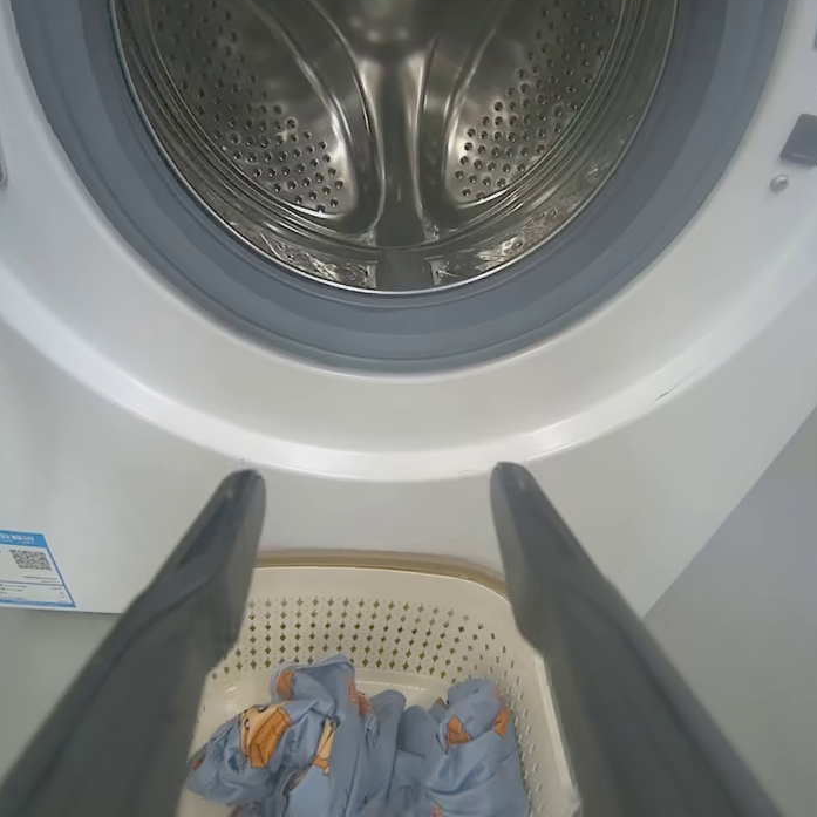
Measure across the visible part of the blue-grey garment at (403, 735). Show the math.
Physical size: about 19.2 cm
Edges: (212, 735), (515, 735)
Size in the image = 515 - 212 = 303 px
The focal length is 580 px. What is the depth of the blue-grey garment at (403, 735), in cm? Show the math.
Distance = focal length * physical size / size in the image = 580 * 19.2 / 303 = 36.8 cm
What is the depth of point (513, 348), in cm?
33.5
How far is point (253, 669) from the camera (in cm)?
46.0
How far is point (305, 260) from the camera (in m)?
0.365
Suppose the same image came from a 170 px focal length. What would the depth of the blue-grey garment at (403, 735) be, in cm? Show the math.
Distance = focal length * physical size / size in the image = 170 * 19.2 / 303 = 10.8 cm
